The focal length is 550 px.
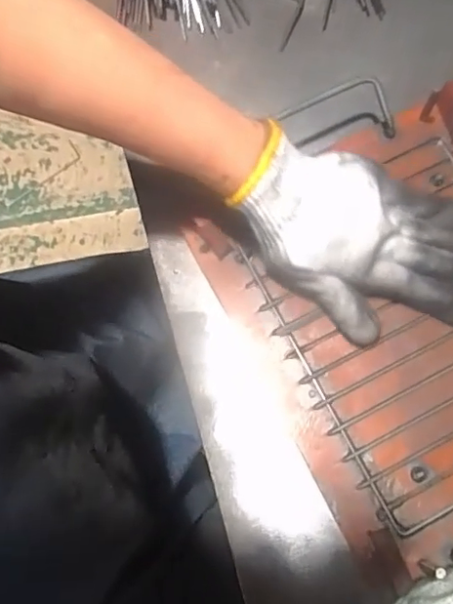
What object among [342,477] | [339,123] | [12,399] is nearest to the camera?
[12,399]

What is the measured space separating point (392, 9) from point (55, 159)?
948 mm

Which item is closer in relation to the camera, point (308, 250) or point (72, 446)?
point (72, 446)

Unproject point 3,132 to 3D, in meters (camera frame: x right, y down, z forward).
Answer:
(-0.496, -0.377, 1.297)

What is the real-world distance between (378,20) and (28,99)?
0.329 m

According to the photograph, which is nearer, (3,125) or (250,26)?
(250,26)

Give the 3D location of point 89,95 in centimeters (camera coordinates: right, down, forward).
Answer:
(-7.0, -10.6, 29.8)

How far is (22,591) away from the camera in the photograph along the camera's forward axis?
0.233m

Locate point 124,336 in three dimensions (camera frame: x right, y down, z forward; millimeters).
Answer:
(-99, 35, 550)

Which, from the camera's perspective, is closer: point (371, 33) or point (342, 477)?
point (342, 477)

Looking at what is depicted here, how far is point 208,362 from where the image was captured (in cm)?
40.4

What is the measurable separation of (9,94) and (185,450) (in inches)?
15.34

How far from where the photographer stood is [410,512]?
35.2cm

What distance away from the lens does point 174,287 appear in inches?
16.81

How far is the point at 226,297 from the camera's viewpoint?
0.409 m

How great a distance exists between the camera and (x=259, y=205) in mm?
351

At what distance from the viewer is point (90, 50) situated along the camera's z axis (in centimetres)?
29.1

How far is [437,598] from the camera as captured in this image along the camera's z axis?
0.295 metres

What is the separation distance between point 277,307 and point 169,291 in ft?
0.284

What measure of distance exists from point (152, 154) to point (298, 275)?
0.123 m

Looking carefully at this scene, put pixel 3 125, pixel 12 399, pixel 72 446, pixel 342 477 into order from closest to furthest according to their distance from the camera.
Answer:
pixel 12 399
pixel 72 446
pixel 342 477
pixel 3 125

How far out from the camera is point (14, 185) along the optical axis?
1260 millimetres

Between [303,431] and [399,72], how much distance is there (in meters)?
0.305
